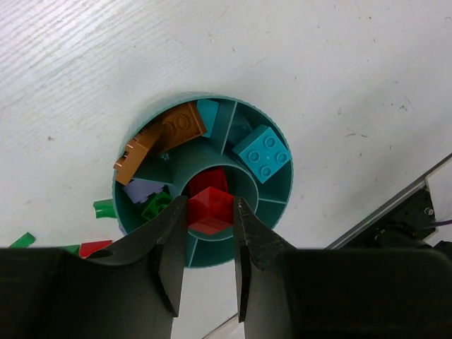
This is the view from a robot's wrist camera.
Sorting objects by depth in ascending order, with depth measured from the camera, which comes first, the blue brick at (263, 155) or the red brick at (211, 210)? The red brick
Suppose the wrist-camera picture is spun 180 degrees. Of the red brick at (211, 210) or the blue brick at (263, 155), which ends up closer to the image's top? The red brick
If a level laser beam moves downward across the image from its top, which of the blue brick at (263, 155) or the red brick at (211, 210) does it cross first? The blue brick
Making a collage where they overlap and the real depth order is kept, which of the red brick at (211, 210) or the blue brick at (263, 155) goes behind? The blue brick
